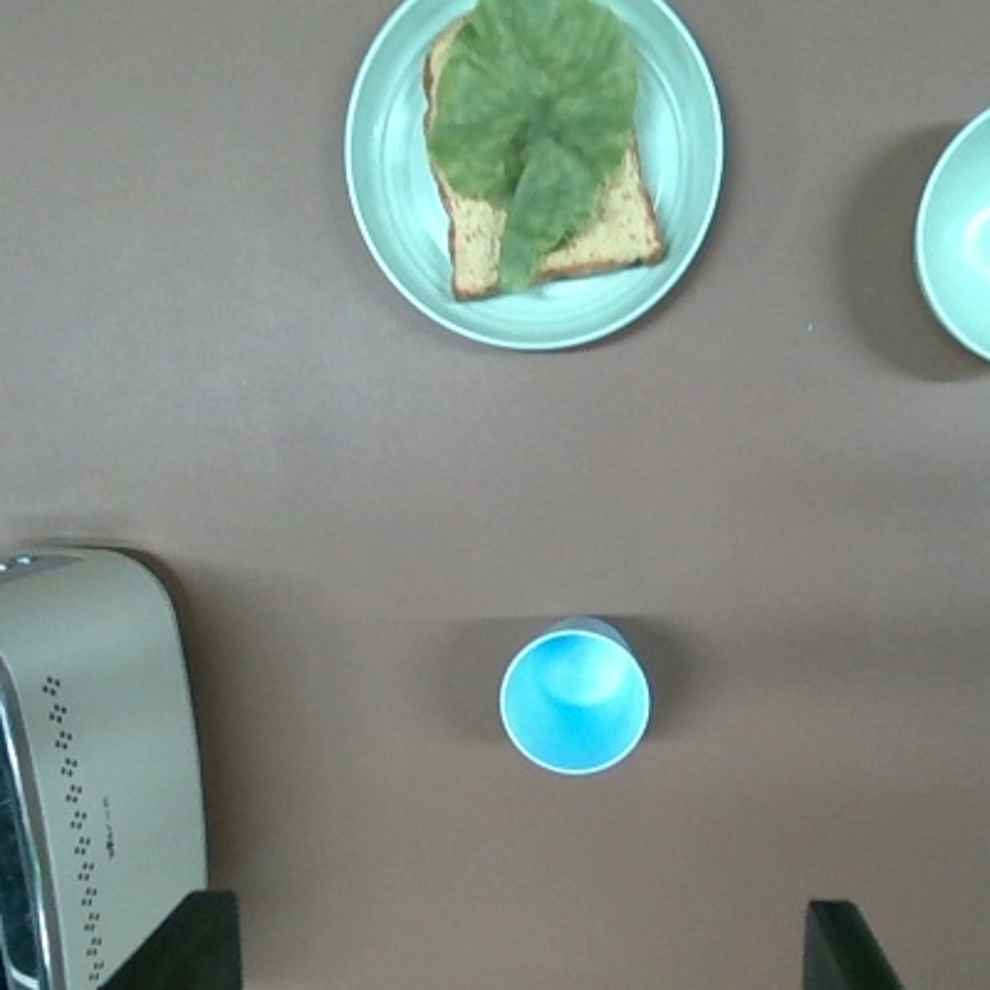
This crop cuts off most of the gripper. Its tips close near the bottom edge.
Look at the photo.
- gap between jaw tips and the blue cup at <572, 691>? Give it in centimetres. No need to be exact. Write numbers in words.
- Forty centimetres
